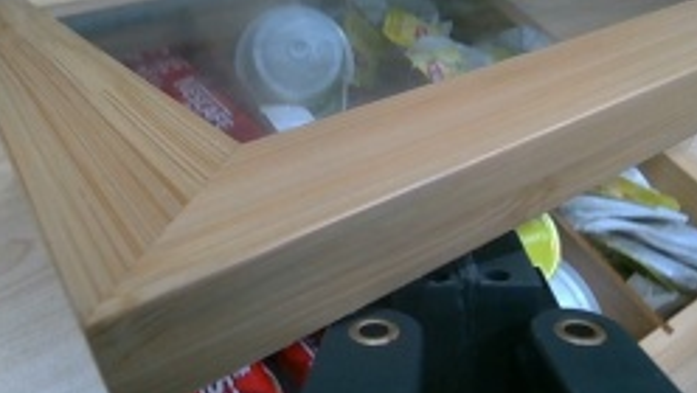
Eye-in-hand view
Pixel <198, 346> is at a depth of 6.6 cm.
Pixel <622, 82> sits 9.3 cm from the camera.
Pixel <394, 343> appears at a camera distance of 7.0 cm.
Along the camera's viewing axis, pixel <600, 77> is 9.6 cm out.
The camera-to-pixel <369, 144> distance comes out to 8.4 cm.
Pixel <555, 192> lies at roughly 8.9 cm from the camera.
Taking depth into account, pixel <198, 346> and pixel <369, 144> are 3.5 cm apart.
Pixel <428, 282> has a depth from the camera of 8.0 cm.
